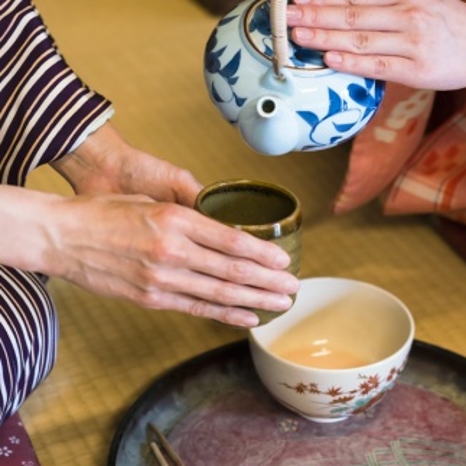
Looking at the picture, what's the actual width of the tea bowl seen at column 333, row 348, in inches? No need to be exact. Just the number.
4
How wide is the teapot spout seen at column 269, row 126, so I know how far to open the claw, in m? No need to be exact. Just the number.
0.04
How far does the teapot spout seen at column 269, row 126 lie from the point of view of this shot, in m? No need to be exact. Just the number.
1.25
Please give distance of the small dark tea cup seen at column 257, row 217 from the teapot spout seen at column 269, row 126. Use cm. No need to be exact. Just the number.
6
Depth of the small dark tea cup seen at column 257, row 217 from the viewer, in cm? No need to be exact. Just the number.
125
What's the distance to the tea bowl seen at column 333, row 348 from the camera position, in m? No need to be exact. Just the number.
1.43
